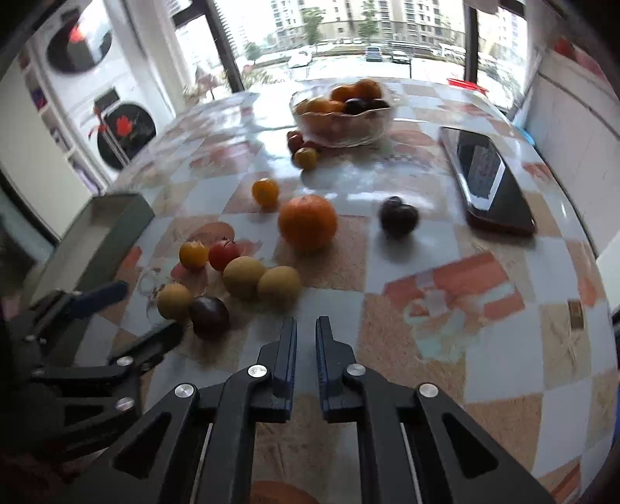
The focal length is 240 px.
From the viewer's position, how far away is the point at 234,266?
0.472ft

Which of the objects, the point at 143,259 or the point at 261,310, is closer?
the point at 261,310

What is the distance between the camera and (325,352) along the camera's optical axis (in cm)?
9.2

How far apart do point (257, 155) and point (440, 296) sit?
0.241m

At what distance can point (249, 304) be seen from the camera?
151 millimetres

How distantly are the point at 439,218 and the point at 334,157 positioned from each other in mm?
123

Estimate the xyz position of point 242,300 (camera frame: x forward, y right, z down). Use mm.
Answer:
(154, -41, 24)

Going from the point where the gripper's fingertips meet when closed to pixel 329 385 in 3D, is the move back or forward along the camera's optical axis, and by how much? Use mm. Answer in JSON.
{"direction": "back", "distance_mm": 56}

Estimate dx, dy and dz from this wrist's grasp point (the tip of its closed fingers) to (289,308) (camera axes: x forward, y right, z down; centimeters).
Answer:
(1.5, -1.0, -1.0)

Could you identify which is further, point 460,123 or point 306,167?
point 460,123

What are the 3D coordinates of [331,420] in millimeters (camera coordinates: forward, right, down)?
(65, 9, 50)

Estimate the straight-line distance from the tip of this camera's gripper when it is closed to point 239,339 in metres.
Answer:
0.043

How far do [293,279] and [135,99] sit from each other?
181.5 cm

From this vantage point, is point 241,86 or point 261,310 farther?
point 241,86

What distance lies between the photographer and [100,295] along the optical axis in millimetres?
137

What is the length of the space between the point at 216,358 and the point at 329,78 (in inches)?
22.04

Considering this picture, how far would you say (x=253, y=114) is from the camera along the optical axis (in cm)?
34.9

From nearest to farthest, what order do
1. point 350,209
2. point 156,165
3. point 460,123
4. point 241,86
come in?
point 350,209, point 460,123, point 156,165, point 241,86

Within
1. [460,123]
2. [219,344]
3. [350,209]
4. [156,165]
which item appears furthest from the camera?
[156,165]

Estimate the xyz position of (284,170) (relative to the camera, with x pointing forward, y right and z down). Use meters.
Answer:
(0.227, -0.020, -0.095)

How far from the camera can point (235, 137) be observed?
1.007ft

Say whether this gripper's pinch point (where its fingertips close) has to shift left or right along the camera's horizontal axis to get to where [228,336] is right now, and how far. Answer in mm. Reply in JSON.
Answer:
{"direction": "left", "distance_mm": 49}

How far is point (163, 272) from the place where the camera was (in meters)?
0.185

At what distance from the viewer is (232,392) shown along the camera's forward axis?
6.5 centimetres

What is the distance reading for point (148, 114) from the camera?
1.145 meters

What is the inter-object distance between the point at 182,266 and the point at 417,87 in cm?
49.1

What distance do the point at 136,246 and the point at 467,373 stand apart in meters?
0.312
